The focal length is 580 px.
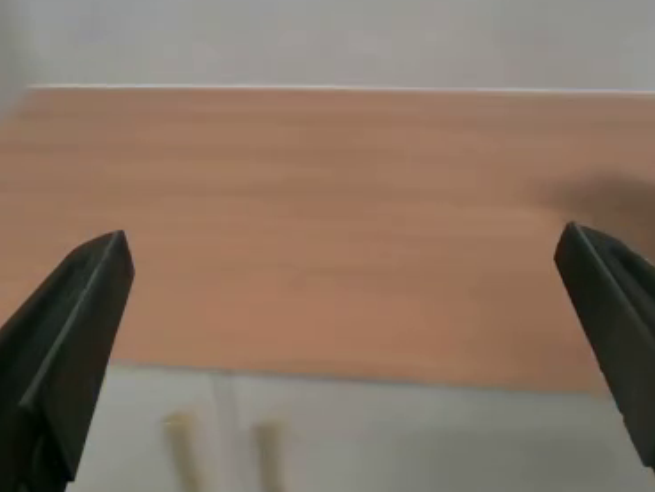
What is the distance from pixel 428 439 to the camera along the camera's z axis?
0.487m

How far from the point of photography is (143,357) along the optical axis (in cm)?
44.1

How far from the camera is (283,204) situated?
62.7 centimetres

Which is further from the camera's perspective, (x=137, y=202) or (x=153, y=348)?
(x=137, y=202)

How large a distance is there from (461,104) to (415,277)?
42.6 cm

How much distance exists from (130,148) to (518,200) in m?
0.481

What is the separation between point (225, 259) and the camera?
54.6cm

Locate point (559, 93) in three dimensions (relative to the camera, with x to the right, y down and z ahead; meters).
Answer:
(0.352, -0.231, 0.901)

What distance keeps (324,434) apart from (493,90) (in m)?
0.641

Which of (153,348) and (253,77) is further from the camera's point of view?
(253,77)

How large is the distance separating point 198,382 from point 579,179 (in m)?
0.488

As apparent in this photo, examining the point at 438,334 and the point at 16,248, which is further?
the point at 16,248

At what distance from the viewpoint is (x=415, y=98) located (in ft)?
2.876

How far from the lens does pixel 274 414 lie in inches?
18.44

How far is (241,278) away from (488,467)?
28.2 centimetres

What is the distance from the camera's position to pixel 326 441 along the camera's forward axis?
1.619 ft

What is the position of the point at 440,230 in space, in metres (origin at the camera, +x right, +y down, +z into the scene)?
(0.112, -0.014, 0.585)

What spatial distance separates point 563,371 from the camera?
0.434 meters

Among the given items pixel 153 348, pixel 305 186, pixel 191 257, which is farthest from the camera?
pixel 305 186

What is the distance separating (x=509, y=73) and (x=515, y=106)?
0.077 m

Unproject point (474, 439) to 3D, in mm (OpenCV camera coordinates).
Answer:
(124, 164, 486)

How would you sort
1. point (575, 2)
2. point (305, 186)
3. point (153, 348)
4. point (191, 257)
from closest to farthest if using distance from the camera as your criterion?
1. point (153, 348)
2. point (191, 257)
3. point (305, 186)
4. point (575, 2)

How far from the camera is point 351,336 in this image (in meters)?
0.464
